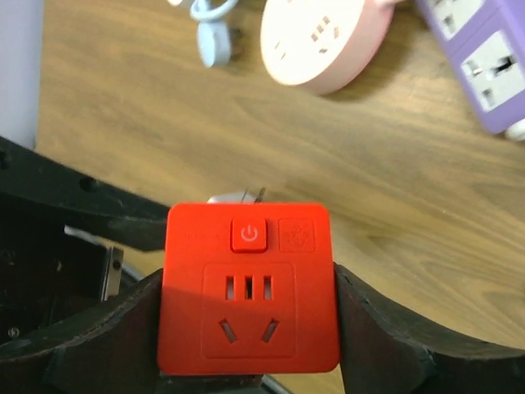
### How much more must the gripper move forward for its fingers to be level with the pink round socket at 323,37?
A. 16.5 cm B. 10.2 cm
A

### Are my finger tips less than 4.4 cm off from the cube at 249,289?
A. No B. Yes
B

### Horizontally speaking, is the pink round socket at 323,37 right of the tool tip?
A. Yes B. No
A

